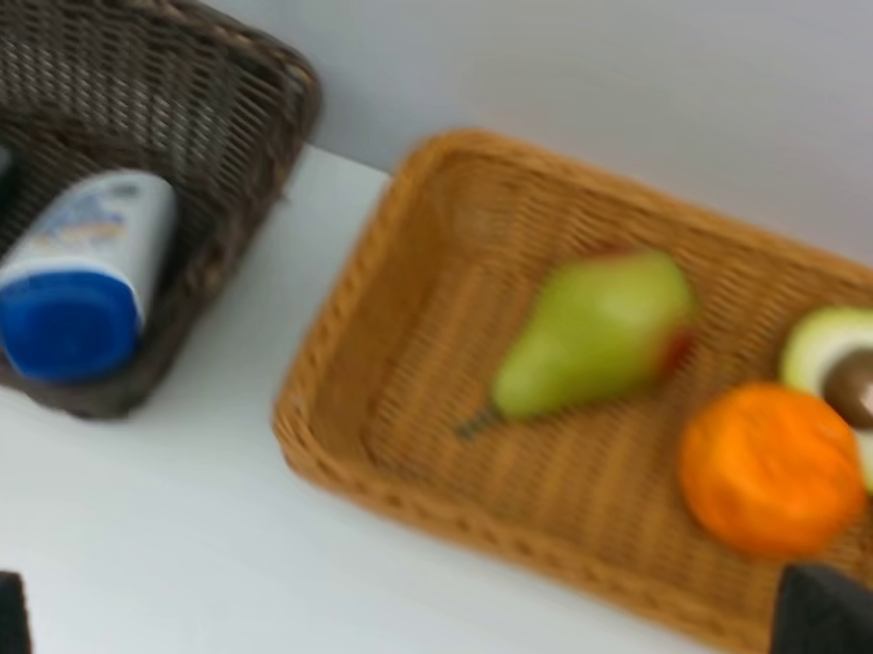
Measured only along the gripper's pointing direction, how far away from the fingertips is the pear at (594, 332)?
~26.9 centimeters.
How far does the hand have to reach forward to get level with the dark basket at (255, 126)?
~34.1 centimeters.
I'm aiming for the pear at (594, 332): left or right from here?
Right.
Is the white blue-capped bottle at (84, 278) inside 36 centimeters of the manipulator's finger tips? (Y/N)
Y.
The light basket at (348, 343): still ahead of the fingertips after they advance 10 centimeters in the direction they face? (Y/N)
Y.
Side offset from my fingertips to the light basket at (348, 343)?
1.6 centimeters left.
